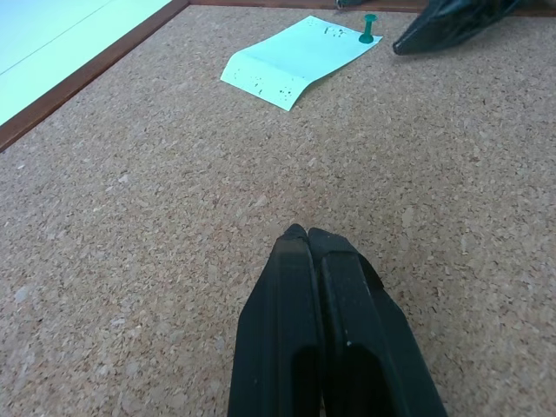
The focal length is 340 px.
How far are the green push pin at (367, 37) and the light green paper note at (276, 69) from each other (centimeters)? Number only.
5.1

